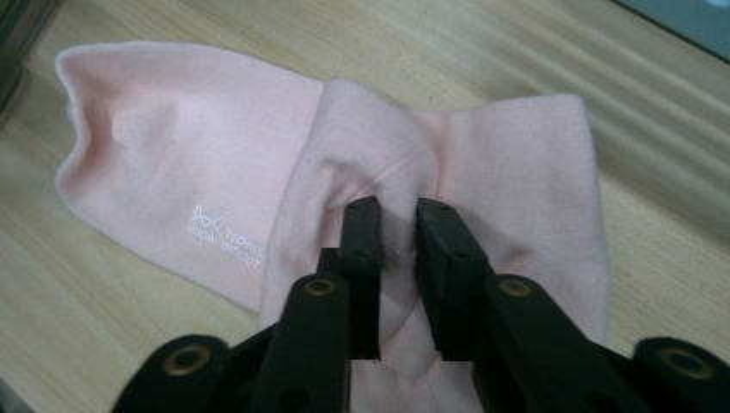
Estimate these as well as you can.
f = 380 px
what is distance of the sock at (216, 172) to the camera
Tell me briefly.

About 13.4 centimeters from the camera.

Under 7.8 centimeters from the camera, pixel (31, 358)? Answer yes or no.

no

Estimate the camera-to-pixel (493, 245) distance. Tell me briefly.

Approximately 9.8 centimeters.

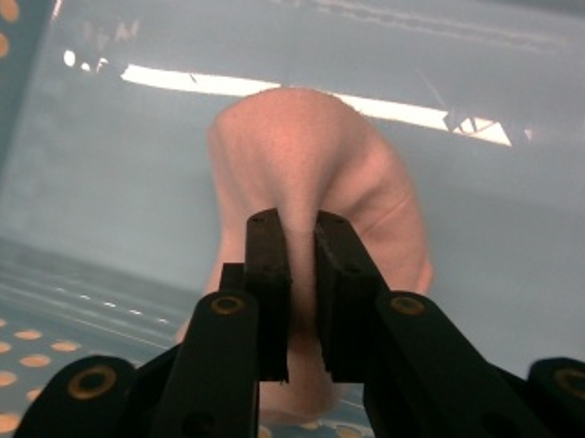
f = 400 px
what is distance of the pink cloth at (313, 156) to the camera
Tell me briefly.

About 9.8 centimeters from the camera.

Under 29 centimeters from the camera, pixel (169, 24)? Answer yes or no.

yes

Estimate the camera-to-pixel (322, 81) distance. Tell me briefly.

Approximately 16.3 centimeters.

